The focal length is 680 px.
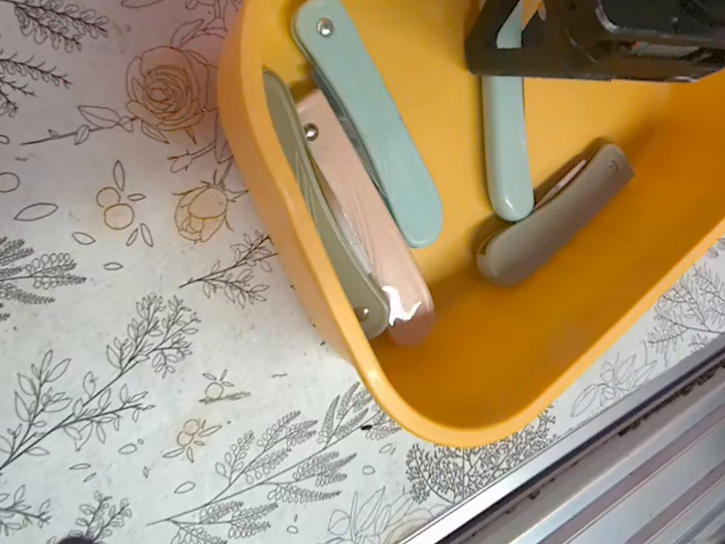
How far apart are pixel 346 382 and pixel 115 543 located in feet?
0.292

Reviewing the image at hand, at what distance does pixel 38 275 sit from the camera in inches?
8.49

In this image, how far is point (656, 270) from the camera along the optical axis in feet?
0.848

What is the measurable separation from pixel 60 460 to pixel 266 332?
0.071 metres

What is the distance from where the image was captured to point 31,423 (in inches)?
8.65

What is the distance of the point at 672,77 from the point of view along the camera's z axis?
0.208 m

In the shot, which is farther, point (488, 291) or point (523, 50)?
point (488, 291)

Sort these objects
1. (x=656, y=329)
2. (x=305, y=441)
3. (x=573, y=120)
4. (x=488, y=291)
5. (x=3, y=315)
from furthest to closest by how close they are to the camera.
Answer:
(x=656, y=329)
(x=573, y=120)
(x=488, y=291)
(x=305, y=441)
(x=3, y=315)

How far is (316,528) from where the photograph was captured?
0.270m

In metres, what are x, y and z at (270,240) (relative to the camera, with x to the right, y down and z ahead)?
(-0.032, -0.012, 0.247)

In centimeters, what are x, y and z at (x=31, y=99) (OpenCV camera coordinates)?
(-9.9, -5.0, 20.9)

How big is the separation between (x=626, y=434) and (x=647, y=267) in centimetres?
11.7

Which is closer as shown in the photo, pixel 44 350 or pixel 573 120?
pixel 44 350

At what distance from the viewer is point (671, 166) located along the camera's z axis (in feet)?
1.009

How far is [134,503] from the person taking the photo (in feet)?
0.777

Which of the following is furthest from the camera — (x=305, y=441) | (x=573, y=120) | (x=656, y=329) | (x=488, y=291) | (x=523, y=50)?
(x=656, y=329)

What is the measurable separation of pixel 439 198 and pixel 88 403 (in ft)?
0.462

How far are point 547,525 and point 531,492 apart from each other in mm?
17

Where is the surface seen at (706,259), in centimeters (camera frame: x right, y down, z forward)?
(19.6, -0.7, 36.9)

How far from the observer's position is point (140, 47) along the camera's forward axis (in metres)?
0.220

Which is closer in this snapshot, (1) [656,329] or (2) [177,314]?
(2) [177,314]

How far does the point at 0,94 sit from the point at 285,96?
83mm

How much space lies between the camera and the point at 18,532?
0.222 meters
